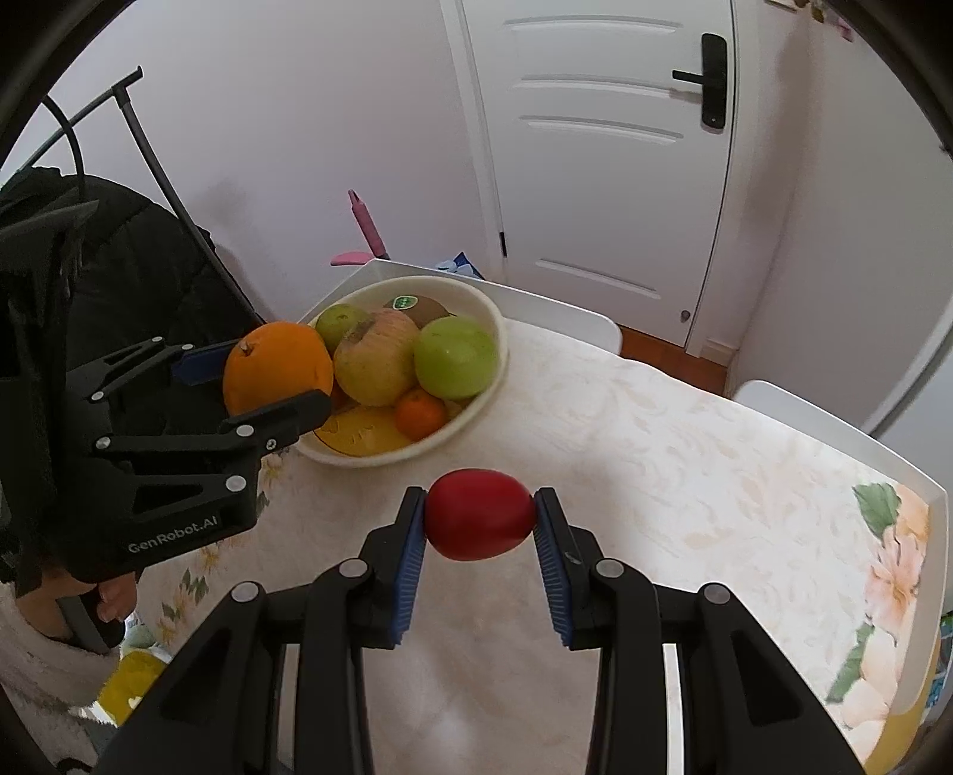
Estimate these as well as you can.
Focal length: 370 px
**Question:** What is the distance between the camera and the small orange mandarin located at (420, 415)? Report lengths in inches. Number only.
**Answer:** 9.4

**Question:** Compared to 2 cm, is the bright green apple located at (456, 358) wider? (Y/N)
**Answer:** Y

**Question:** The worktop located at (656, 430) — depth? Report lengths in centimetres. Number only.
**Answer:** 23.7

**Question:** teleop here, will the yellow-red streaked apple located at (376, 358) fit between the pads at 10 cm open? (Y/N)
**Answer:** Y

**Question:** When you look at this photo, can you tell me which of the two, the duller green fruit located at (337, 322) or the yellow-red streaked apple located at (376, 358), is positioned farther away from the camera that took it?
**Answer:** duller green fruit

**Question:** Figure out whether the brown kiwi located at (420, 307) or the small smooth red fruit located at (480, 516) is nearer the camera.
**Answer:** small smooth red fruit

